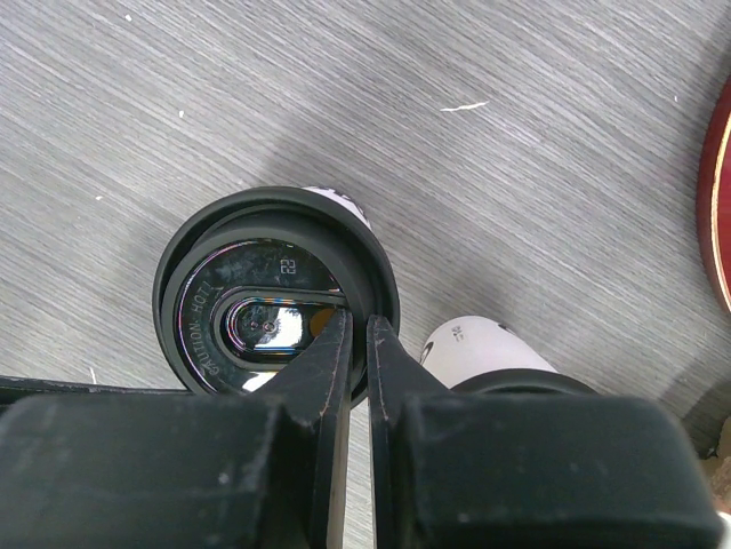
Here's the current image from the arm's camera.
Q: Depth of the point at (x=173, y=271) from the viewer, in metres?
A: Estimated at 0.149 m.
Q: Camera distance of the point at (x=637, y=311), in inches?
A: Maybe 10.5 in.
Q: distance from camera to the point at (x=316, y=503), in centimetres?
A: Its depth is about 7.4 cm.
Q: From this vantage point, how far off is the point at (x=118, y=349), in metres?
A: About 0.290 m from the camera.
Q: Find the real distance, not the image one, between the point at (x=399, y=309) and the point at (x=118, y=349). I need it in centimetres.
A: 22.2 cm
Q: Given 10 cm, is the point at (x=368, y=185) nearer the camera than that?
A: no
